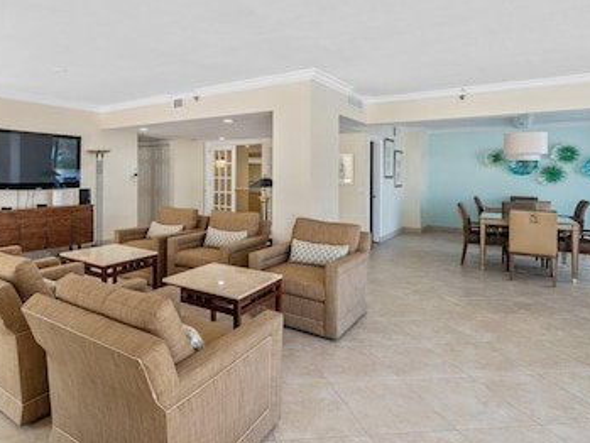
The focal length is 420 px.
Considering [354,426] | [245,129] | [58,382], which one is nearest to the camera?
[58,382]

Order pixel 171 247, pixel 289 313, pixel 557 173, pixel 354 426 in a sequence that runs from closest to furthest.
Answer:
1. pixel 354 426
2. pixel 289 313
3. pixel 171 247
4. pixel 557 173

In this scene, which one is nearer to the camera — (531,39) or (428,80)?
(531,39)

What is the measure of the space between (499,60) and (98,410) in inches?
187

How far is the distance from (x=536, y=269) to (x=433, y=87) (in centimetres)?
294

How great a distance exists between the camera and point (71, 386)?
1.72m

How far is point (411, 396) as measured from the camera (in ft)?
9.39

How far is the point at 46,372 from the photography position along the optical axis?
84.8 inches

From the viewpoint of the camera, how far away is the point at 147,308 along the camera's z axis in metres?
1.57

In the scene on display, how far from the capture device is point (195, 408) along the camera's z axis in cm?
161

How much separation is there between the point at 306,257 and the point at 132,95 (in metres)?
3.58

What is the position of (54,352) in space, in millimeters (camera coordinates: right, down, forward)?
(-1031, 564, 1662)

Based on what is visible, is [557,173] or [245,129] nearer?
[245,129]

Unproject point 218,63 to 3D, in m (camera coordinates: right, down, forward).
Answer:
(-0.82, -1.66, 4.23)

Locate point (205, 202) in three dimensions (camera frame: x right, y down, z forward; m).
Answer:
(-2.10, -0.46, 9.37)

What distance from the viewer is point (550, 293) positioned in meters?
5.50

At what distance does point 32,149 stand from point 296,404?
17.2 feet

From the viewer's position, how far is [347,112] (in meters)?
5.79

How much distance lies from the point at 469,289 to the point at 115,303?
4692 millimetres

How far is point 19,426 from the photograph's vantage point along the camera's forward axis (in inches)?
80.6

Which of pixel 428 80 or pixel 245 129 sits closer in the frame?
pixel 428 80

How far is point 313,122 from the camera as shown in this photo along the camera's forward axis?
4.79 meters

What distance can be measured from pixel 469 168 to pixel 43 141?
8.35m
